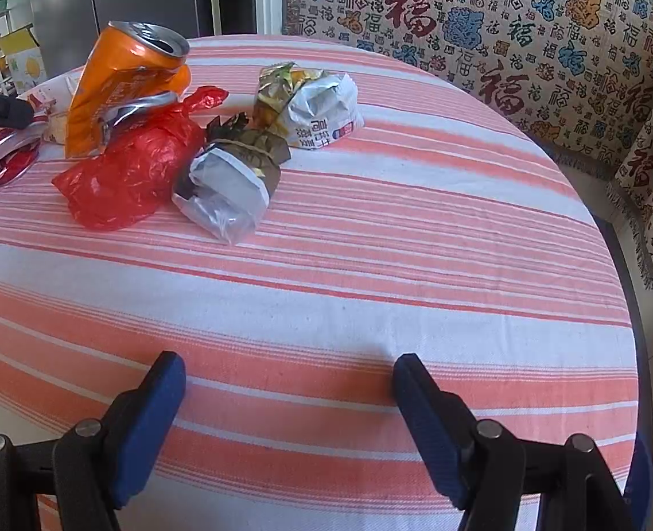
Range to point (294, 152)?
214 mm
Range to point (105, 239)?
155 mm
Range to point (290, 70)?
192 mm
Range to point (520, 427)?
118 mm
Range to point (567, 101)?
652 mm
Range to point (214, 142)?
159 mm
